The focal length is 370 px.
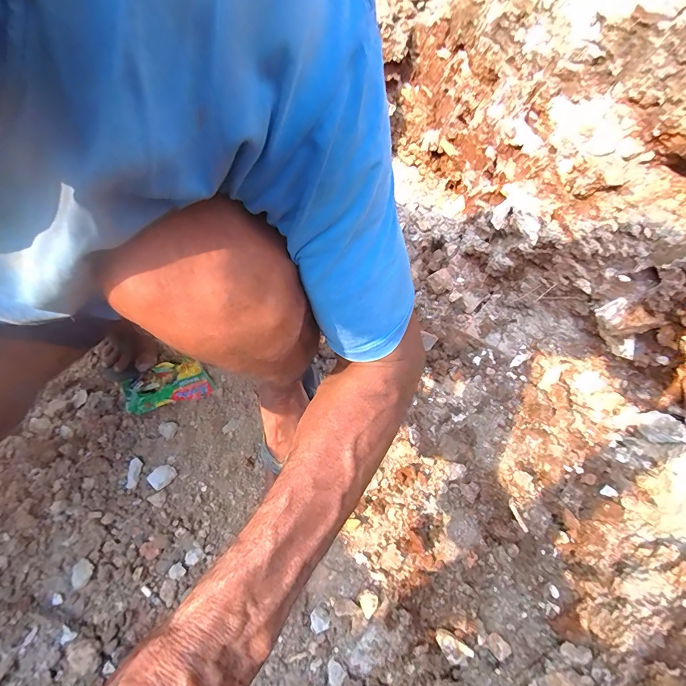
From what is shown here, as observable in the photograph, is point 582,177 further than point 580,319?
No

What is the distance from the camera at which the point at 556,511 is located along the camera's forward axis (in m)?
0.53

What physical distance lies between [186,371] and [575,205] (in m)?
0.68

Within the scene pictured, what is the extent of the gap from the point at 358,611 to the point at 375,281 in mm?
431

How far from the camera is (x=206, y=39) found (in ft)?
0.42

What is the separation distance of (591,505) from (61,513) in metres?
0.78

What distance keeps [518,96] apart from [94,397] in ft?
2.81

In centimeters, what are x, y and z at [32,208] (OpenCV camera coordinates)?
(-14.1, -6.1, 16.7)

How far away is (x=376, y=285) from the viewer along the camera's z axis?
0.804ft

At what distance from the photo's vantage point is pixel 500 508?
540mm

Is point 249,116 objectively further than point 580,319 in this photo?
No

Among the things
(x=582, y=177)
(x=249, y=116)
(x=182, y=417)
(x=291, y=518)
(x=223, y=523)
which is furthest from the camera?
(x=182, y=417)

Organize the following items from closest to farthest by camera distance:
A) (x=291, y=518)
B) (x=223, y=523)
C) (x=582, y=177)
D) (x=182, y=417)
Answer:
(x=291, y=518)
(x=582, y=177)
(x=223, y=523)
(x=182, y=417)

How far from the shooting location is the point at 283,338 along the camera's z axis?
0.23 meters

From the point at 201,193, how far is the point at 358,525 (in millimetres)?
496

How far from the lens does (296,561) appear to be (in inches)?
9.18

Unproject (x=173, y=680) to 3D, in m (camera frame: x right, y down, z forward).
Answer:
(-0.085, 0.168, 0.183)

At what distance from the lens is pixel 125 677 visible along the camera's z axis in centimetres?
18.5

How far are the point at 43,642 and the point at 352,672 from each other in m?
0.40

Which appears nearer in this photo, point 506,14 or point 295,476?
point 295,476

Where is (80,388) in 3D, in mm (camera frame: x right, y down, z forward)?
(-509, 88, 713)

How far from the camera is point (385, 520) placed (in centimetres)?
52.4

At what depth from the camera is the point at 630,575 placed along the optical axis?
43.3cm
